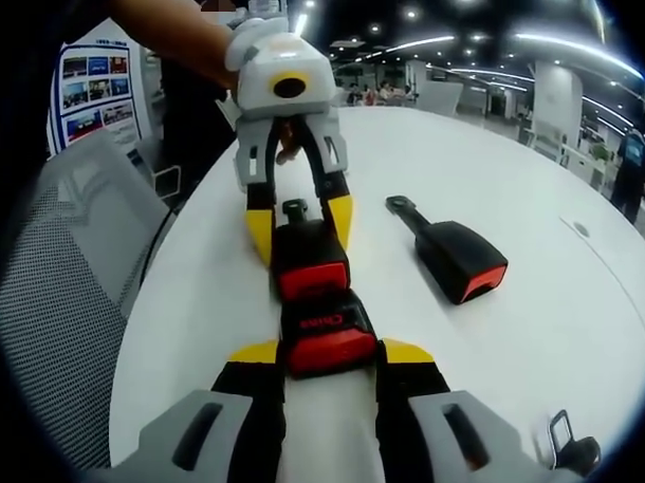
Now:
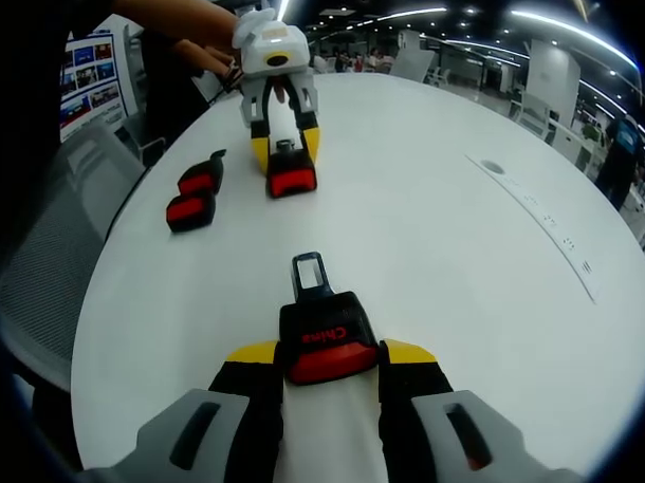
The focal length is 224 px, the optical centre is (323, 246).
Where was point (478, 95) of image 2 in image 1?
[484, 123]
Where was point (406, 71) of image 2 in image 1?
[434, 106]
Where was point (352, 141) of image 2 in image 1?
[473, 202]
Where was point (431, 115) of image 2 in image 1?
[502, 162]
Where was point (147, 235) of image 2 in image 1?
[214, 361]
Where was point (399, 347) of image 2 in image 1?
on the gripper
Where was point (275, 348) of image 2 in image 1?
on the gripper
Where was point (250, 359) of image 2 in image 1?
on the gripper
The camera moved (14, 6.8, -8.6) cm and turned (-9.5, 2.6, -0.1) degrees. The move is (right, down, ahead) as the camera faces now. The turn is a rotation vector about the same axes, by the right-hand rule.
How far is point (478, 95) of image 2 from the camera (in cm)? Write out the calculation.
In image 1: (484, 123)
Lens distortion: too large to triangulate
Depth ~ 311.2 cm
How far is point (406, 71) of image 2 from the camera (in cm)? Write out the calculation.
In image 1: (434, 106)
Lens distortion: too large to triangulate
Depth ~ 112.3 cm
